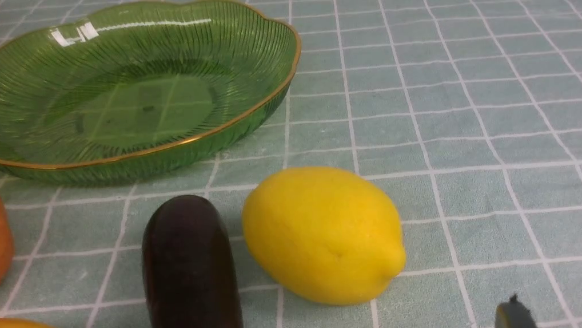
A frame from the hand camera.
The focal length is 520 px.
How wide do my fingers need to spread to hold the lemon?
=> 3.1 inches
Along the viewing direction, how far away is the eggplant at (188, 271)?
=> 8.7 inches
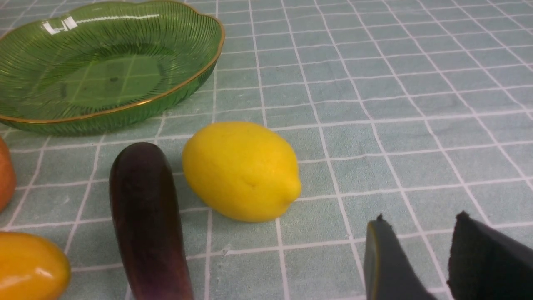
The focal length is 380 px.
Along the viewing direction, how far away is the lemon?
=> 9.3 inches
